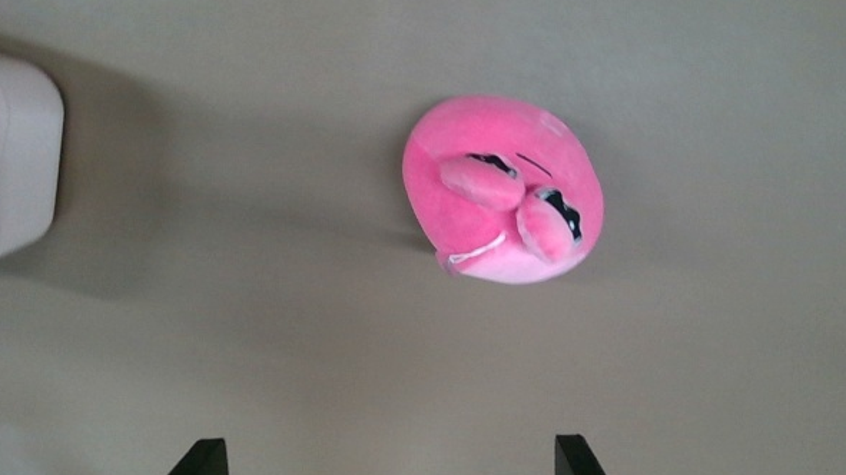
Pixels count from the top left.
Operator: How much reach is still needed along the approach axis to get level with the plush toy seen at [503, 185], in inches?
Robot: 8.8 inches.
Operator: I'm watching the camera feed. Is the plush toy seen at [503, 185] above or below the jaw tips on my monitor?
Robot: Above.
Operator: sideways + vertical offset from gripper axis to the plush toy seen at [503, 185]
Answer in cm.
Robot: 6.4 centimetres right, 7.4 centimetres up.
